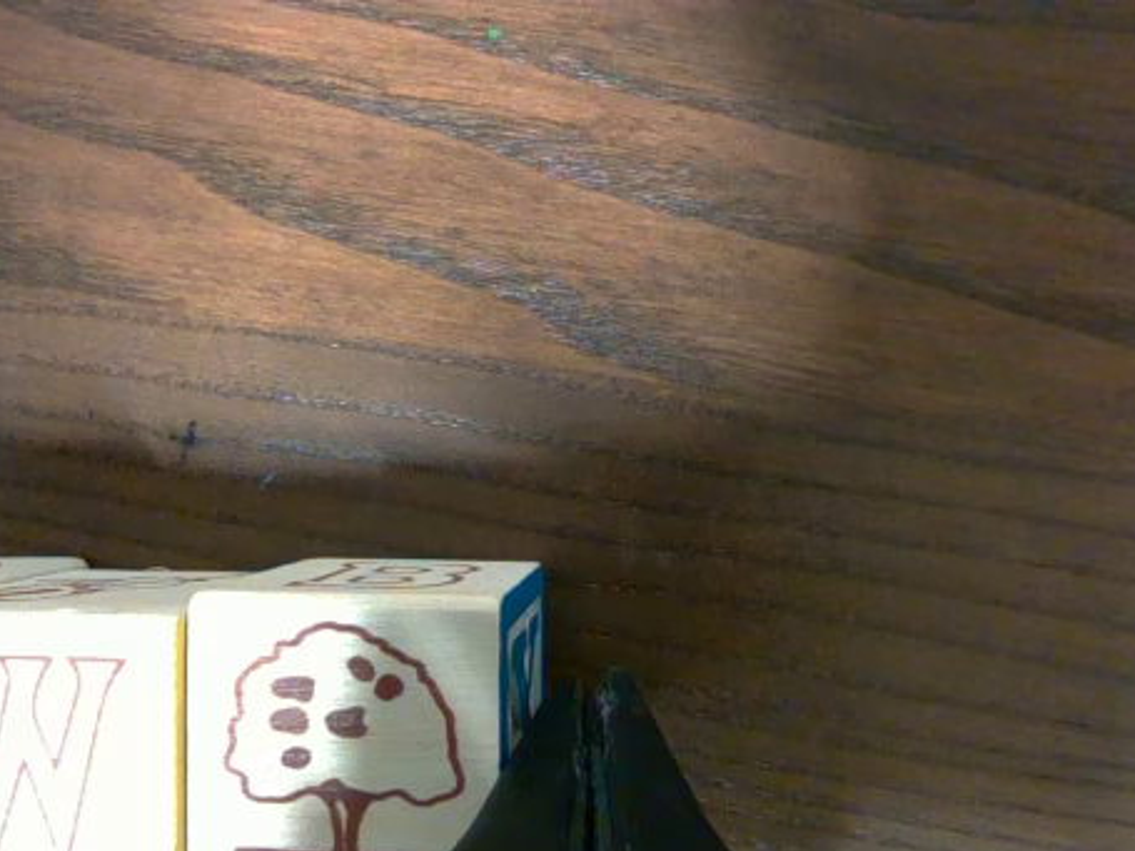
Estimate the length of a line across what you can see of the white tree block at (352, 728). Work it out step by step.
Actual span ~ 3.0 cm
Edge pixels: (190, 728), (520, 728)
Apparent span = 520 - 190 = 330 px
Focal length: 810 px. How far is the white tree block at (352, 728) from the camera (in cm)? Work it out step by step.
Depth = focal length * actual span / apparent span = 810 * 3.0 / 330 = 7.4 cm
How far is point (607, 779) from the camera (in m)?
0.069
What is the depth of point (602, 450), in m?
0.102
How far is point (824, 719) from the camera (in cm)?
9.9
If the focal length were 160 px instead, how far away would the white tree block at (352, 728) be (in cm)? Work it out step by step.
Depth = focal length * actual span / apparent span = 160 * 3.0 / 330 = 1.5 cm
